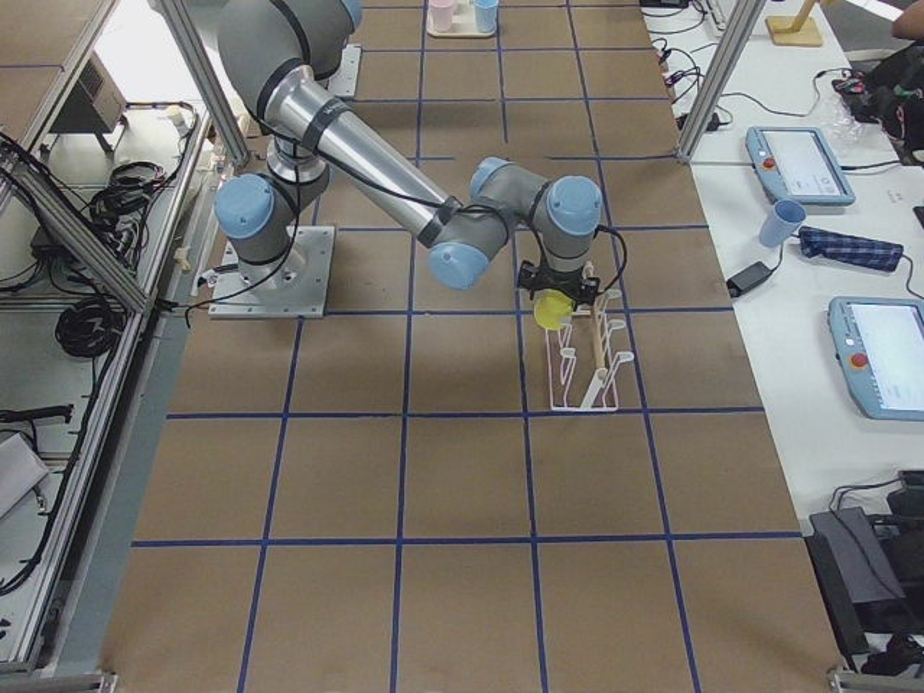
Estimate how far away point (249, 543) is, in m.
0.95
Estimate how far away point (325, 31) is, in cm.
73.5
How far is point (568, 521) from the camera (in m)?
0.96
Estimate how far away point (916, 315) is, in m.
1.22
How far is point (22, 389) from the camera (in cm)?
180.3
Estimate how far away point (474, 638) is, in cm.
86.8
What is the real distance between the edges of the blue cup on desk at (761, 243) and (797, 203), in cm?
12.1
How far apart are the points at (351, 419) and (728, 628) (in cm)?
75.0
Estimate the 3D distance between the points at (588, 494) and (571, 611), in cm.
19.9
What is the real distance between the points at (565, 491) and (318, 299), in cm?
66.2
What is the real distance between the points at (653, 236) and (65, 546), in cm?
187.9
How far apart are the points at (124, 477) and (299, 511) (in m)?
1.21
